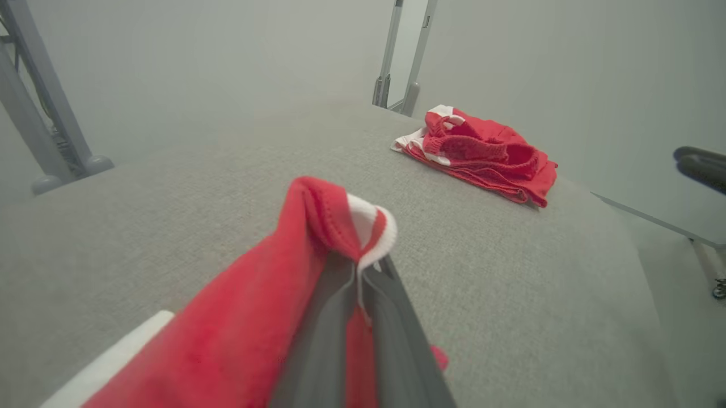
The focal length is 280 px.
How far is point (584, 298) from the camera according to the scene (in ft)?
0.688

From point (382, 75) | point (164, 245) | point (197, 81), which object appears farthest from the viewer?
point (382, 75)

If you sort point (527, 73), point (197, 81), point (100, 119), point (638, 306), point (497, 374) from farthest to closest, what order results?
point (527, 73) → point (197, 81) → point (100, 119) → point (638, 306) → point (497, 374)

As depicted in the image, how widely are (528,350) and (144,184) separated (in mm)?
298

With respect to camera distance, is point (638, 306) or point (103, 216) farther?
point (638, 306)

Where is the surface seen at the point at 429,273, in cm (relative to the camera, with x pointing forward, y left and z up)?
(19.0, -4.5, -3.8)

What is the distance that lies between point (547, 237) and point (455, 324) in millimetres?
152

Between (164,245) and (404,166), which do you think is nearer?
(164,245)

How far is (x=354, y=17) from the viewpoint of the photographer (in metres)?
0.819

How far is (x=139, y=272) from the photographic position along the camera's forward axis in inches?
6.05

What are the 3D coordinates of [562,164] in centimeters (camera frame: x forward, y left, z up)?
(94.6, -68.7, 18.3)

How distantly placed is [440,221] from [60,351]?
24.1cm

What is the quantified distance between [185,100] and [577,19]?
103.7 centimetres

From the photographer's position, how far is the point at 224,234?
0.606ft

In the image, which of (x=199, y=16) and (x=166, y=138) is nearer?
(x=199, y=16)

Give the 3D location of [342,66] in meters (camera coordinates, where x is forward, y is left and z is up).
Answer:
(0.882, 0.069, 0.485)

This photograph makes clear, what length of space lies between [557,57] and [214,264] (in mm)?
1071

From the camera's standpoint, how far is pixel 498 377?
14.8 cm

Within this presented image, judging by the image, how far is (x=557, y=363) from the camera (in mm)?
164

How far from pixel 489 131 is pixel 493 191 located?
0.358 ft

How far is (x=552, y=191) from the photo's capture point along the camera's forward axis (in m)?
0.330

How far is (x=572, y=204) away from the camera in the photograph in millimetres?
316

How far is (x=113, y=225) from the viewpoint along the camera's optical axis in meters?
0.178
